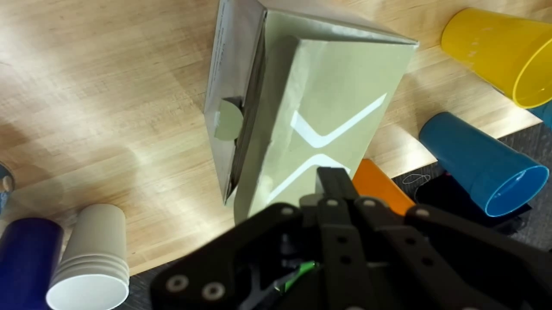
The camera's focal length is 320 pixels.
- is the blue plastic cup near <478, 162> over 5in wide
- no
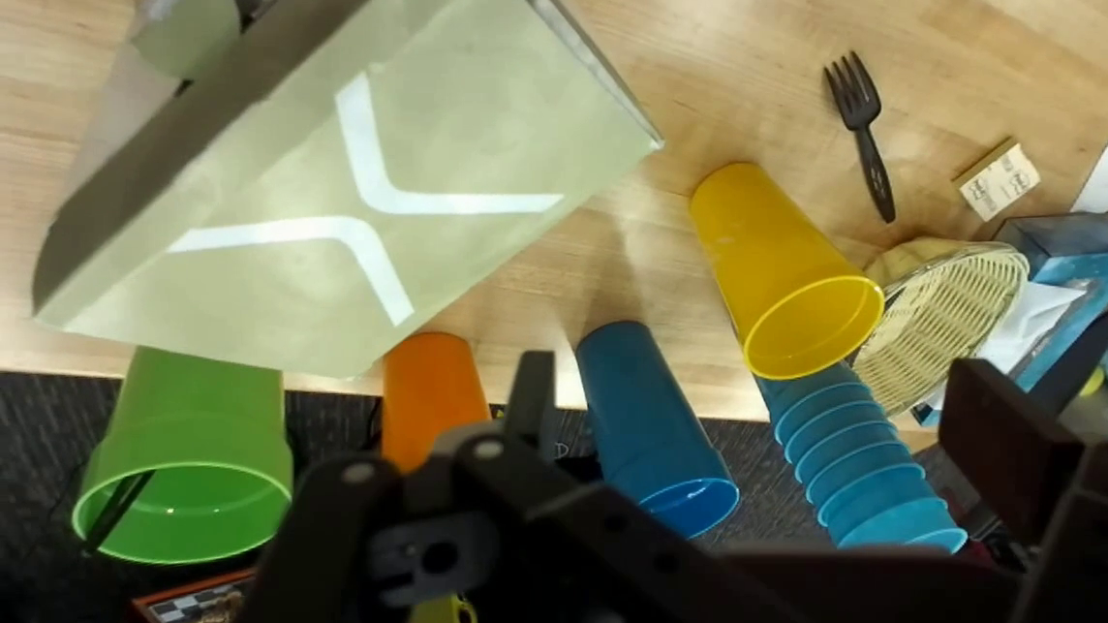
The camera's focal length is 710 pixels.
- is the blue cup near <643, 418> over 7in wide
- no
